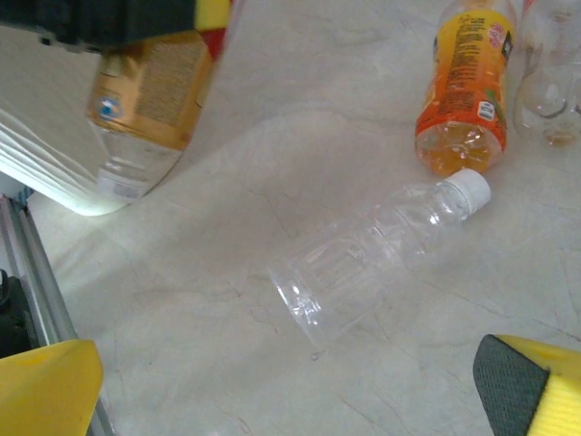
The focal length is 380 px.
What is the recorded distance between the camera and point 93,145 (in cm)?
37.6

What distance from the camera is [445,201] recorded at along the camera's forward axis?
10.73 inches

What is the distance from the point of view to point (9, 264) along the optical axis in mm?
495

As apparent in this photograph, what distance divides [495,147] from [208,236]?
262 mm

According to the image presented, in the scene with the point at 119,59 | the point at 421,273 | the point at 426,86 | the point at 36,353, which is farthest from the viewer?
the point at 426,86

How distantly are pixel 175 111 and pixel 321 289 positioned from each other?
0.169 metres

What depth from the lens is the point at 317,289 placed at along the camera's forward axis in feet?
0.984

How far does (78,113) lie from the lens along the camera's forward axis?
0.351 meters

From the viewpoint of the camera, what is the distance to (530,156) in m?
0.290

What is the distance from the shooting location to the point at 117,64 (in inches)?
8.23

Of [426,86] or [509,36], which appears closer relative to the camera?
[509,36]

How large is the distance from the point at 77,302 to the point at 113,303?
56mm

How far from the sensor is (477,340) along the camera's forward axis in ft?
0.787

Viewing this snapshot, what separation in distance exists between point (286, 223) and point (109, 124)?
177 mm

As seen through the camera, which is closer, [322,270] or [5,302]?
[322,270]

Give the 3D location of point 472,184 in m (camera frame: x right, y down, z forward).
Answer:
(0.125, -0.023, 0.261)

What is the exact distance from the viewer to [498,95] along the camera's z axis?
0.272m

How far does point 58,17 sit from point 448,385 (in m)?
0.290

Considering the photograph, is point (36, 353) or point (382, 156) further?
point (382, 156)

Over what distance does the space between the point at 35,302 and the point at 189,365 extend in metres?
0.237

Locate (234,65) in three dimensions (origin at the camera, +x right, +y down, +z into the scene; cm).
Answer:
(-8.0, -21.6, 53.2)

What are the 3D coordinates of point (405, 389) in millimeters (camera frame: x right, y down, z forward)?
(73, 109, 241)

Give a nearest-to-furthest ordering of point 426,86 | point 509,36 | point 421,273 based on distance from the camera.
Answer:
point 421,273
point 509,36
point 426,86
